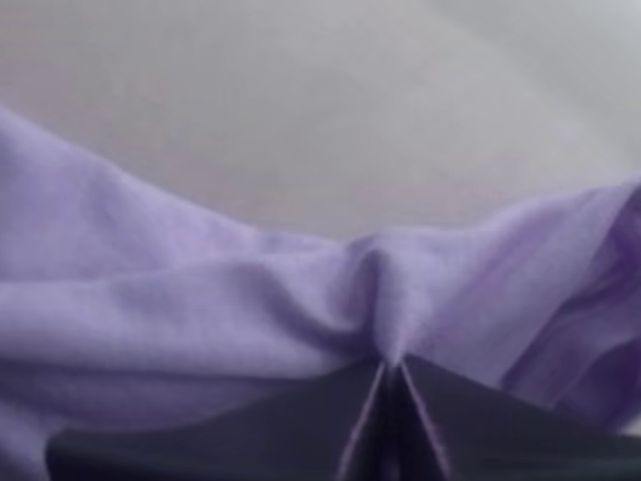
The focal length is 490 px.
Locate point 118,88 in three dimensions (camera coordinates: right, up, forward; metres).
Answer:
(-0.072, 0.052, 0.154)

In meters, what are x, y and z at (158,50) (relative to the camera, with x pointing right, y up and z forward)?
(-0.059, 0.066, 0.156)

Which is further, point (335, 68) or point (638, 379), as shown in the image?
point (335, 68)

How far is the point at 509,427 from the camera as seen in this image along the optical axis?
5.4 centimetres

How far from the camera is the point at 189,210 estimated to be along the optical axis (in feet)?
0.466

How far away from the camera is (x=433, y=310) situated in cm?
11.5

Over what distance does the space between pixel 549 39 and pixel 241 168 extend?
0.395 ft

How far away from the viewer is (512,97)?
15.1 cm

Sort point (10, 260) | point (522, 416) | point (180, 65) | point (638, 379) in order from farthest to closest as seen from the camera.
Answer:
point (180, 65) > point (10, 260) > point (638, 379) > point (522, 416)

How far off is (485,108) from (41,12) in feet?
0.587

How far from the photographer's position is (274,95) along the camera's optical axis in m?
0.152

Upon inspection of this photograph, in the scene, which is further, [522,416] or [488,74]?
[488,74]

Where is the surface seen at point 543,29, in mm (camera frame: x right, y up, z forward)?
(81, 80, 156)

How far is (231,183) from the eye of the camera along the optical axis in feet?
0.483

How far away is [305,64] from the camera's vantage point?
0.505 feet

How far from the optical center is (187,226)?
139mm

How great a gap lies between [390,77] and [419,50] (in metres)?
0.015

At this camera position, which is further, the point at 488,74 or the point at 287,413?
the point at 488,74

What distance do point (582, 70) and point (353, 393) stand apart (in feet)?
0.486

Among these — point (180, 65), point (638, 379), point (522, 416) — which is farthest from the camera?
point (180, 65)

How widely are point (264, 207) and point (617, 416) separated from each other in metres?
0.123

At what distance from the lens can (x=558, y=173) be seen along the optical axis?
147mm
